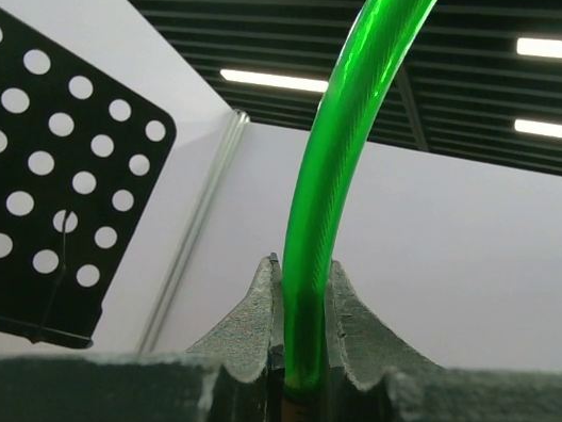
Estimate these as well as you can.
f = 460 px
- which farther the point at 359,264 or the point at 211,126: point at 211,126
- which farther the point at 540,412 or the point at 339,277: point at 339,277
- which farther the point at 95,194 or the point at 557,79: point at 557,79
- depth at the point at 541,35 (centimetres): 204.3
